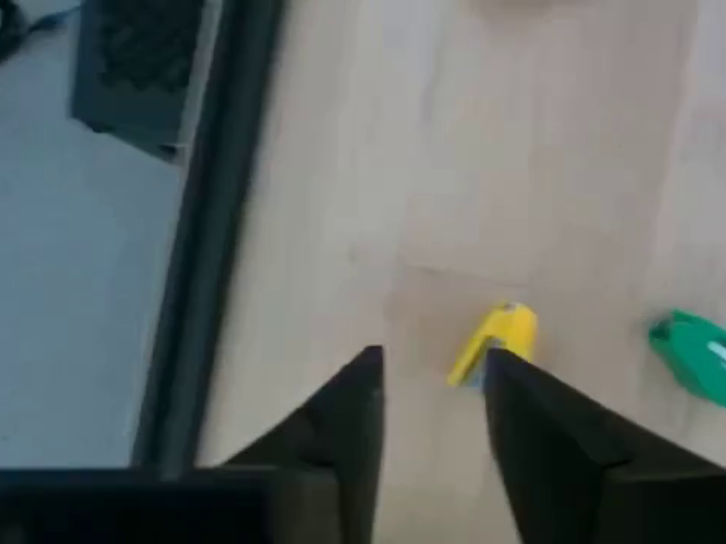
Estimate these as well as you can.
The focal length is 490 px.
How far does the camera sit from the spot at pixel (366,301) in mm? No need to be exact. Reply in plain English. Close to 184 millimeters.
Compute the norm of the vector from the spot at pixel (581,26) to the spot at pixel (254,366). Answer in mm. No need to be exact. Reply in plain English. Best guess: 177 millimeters.
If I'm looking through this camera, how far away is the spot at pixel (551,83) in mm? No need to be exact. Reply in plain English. About 179 millimeters.
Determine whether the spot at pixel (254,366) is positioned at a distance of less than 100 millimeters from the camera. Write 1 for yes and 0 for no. 0
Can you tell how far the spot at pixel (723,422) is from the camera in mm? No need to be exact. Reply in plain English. 174 millimeters, roughly.
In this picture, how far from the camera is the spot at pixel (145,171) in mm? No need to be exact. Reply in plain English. About 193 millimeters.
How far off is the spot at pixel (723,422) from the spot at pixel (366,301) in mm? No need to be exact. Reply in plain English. They're about 141 millimeters apart.
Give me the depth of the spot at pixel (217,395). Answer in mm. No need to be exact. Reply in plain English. Looks like 188 millimeters.
